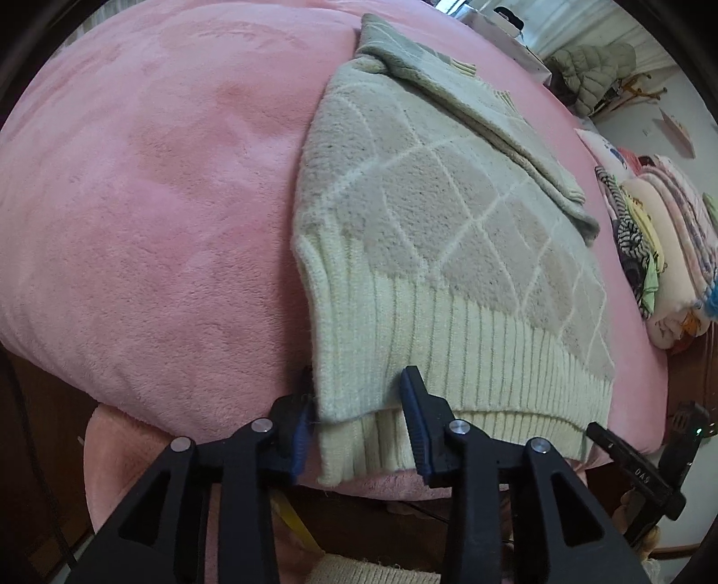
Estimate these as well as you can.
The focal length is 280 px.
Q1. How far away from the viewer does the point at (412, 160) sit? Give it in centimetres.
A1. Around 16.1 centimetres.

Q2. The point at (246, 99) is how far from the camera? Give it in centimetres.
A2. Around 12.9 centimetres.

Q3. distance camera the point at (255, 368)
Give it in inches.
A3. Around 4.1 inches.

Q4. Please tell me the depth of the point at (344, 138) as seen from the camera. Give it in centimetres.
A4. Around 13.3 centimetres.

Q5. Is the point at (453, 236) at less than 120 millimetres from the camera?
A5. Nope.

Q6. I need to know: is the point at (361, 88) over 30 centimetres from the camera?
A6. Nope.

